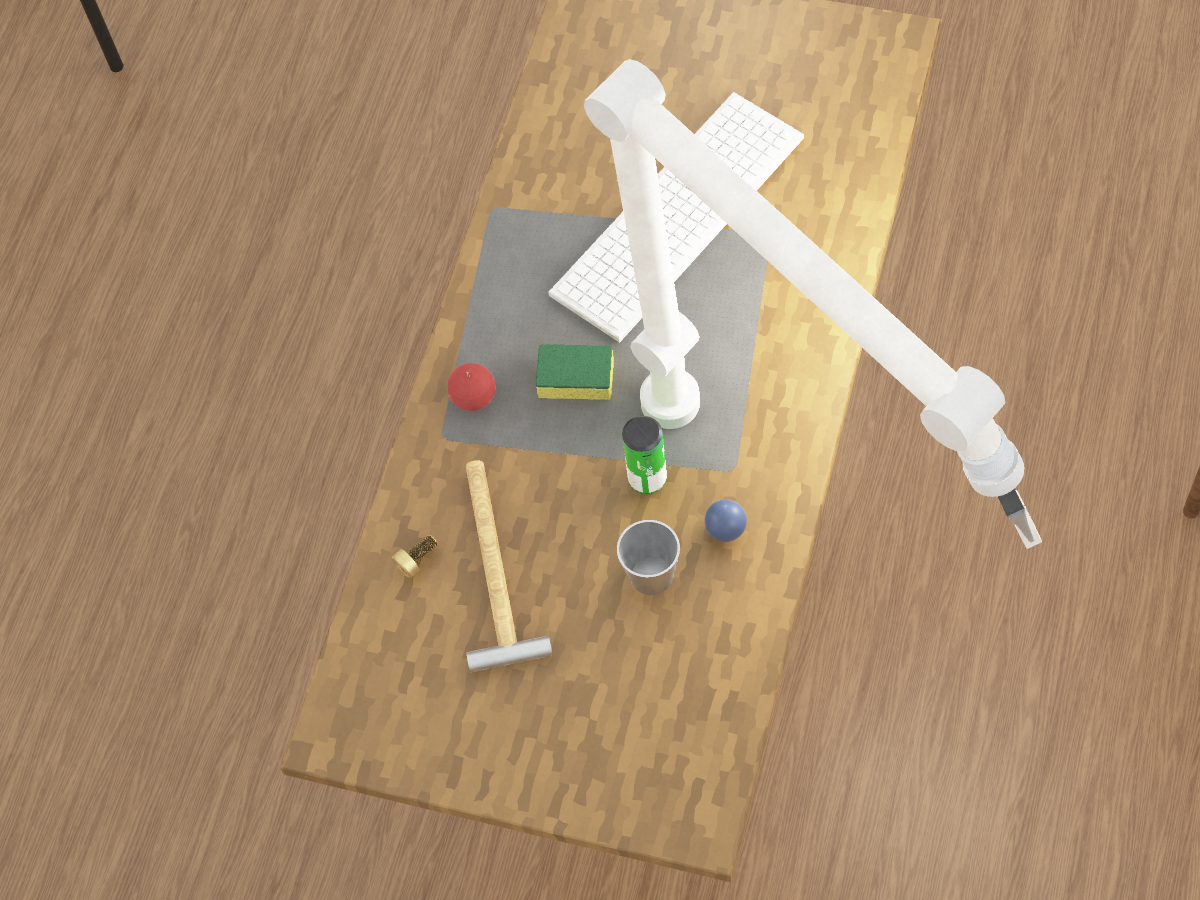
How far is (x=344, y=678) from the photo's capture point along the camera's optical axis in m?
2.86

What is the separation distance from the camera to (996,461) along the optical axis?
2.37 meters

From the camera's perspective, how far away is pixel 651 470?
9.484 feet

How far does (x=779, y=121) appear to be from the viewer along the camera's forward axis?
320.4 centimetres

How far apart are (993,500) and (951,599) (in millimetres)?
208

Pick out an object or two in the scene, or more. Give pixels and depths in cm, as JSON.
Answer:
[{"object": "cup", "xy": [649, 555], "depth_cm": 290.5}, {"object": "can", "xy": [644, 454], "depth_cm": 284.6}]

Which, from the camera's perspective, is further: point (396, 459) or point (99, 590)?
point (99, 590)

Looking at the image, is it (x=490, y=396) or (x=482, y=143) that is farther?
(x=482, y=143)

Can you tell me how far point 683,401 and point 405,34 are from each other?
1.74 meters

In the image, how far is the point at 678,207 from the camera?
3.14 metres

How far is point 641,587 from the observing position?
285.9 cm

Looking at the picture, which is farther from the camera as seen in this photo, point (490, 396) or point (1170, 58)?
point (1170, 58)

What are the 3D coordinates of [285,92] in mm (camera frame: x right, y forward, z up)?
(-636, 4395, 723)

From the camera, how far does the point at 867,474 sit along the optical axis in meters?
3.91

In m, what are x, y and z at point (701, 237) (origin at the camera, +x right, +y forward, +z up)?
(0.146, 3.120, 0.305)

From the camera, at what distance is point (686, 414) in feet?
9.75

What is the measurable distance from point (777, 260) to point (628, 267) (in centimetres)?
76.0

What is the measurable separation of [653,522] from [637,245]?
1.314ft
